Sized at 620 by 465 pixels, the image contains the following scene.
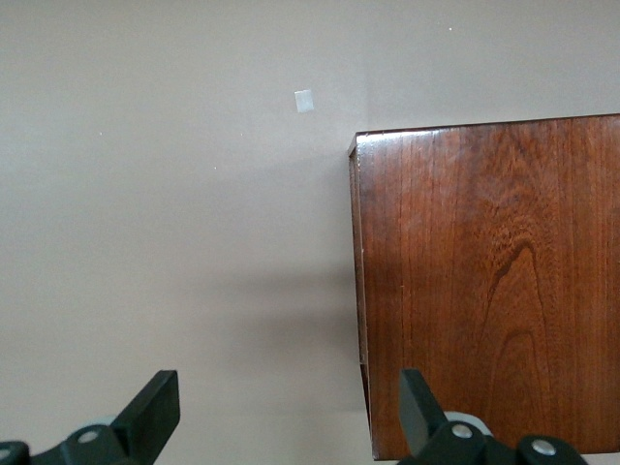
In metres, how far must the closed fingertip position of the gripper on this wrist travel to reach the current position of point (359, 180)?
0.233

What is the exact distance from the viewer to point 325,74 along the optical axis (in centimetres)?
54.7

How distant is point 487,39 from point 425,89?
0.109 meters

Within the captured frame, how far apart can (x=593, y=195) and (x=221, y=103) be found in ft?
1.576

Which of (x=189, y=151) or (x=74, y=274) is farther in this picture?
(x=74, y=274)

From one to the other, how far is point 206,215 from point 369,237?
31.3cm

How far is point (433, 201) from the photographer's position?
35.7 centimetres

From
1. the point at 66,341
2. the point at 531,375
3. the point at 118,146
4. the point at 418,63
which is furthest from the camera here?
the point at 66,341

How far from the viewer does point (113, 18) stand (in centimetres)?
55.0

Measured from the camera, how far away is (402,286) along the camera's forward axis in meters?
0.371

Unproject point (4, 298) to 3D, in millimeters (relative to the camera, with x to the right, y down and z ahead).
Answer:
(-515, 104, 621)

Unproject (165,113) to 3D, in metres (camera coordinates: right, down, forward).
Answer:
(-0.224, -0.186, 0.566)

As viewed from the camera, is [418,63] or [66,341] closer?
[418,63]

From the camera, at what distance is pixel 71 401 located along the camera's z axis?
641mm

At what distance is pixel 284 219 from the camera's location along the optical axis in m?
0.580

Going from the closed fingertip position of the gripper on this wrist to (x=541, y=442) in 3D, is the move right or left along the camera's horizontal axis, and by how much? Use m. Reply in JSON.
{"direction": "right", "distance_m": 0.070}

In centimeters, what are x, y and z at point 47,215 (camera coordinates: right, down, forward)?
(-42.6, -3.4, 59.8)

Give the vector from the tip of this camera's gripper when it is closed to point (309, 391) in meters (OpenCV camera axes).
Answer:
(0.005, 0.194, 0.453)

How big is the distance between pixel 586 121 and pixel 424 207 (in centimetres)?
16.5

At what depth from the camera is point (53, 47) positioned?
0.560 metres

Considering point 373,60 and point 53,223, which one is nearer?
point 373,60

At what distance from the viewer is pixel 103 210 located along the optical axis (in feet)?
1.943

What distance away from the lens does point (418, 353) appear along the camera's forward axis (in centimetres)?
38.0

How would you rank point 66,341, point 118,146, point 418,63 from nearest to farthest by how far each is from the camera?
point 418,63, point 118,146, point 66,341

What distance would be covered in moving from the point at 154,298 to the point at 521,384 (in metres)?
0.526

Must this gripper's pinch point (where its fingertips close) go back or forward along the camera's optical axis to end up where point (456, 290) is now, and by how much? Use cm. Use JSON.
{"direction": "forward", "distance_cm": 20.4}

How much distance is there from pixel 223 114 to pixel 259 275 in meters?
0.251
